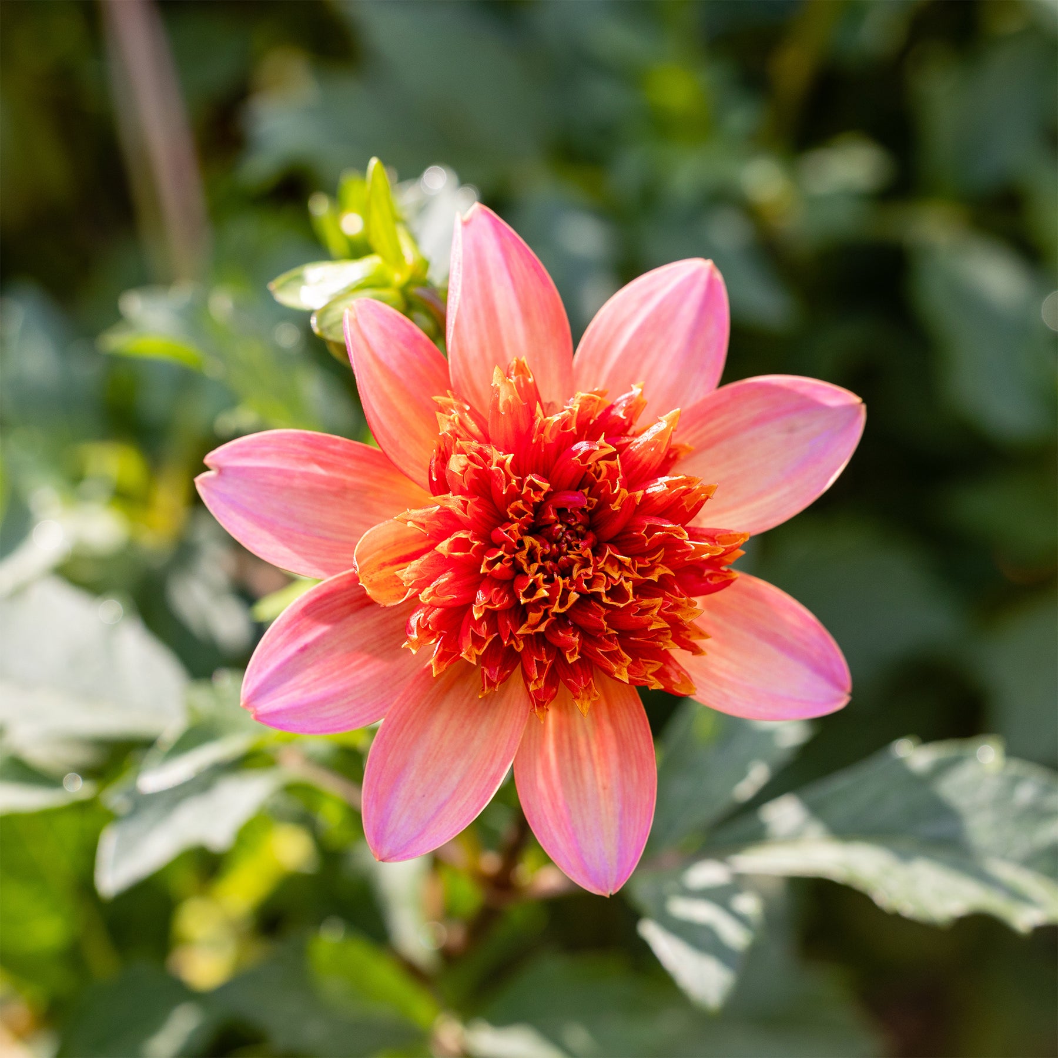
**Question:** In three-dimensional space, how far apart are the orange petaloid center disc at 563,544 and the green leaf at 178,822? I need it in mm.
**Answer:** 75 mm

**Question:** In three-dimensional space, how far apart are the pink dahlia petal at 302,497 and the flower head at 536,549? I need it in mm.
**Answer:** 31 mm

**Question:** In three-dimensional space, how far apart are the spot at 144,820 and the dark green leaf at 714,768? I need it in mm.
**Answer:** 90 mm

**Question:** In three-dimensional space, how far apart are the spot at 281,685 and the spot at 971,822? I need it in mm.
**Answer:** 112 mm

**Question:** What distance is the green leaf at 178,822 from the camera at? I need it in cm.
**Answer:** 23.2 cm

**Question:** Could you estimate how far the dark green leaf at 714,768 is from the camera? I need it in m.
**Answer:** 0.253 m

